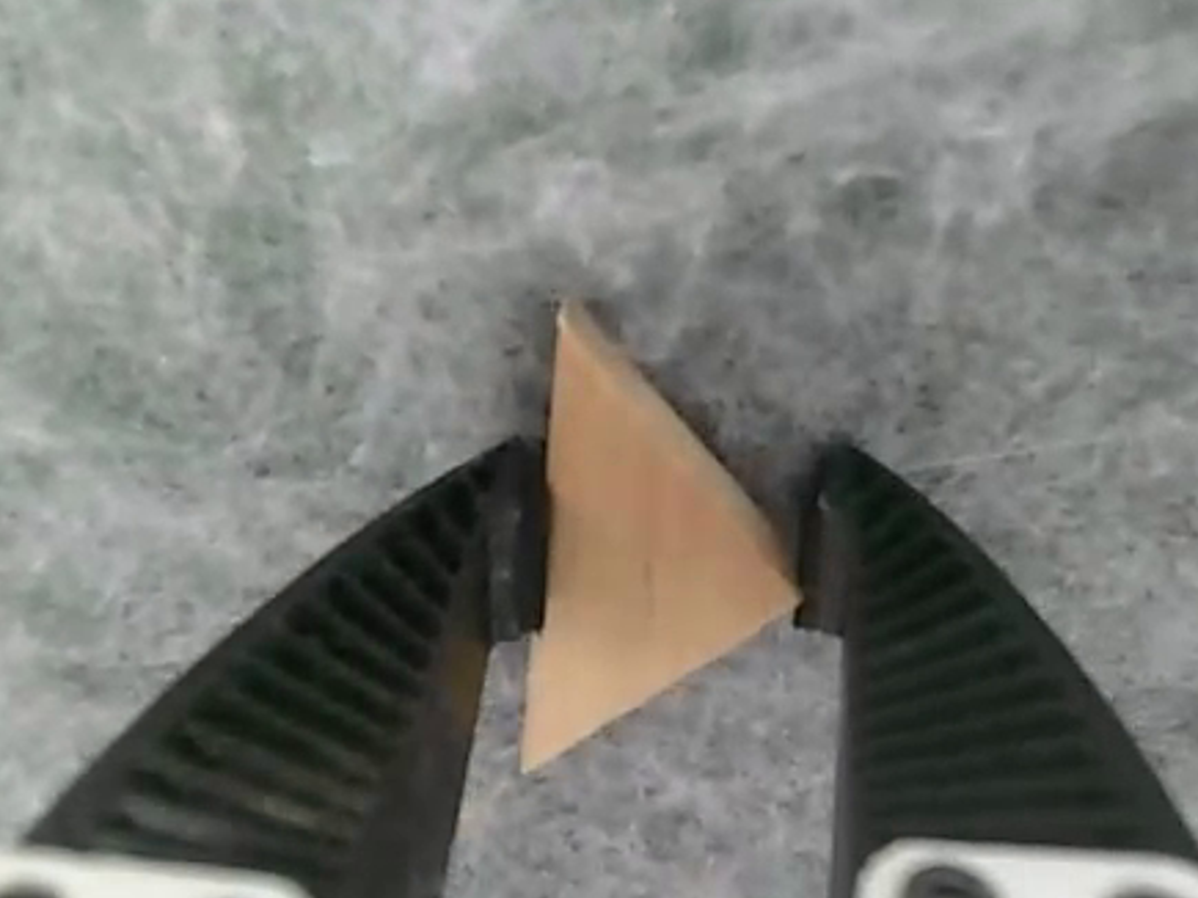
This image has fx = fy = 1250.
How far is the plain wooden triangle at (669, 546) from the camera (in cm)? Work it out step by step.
Actual size ≈ 2.2 cm
Edge pixels: (549, 537), (785, 556)
Size in pixels = √((785 - 549)² + (556 - 537)²) = 237 px
Distance = focal length × actual size / size in pixels = 1250 × 2.2 / 237 = 11.6 cm
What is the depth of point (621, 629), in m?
0.117
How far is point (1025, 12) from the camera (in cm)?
10.3
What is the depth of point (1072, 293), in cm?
11.2
